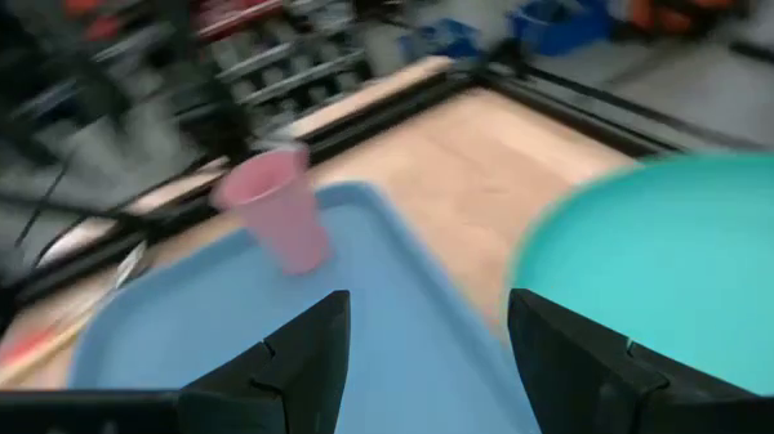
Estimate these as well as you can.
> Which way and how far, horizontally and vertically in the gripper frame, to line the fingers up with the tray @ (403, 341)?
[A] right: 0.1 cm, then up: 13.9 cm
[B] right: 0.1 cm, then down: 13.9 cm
B
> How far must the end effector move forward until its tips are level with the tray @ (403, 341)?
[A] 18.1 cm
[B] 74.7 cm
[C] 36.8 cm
A
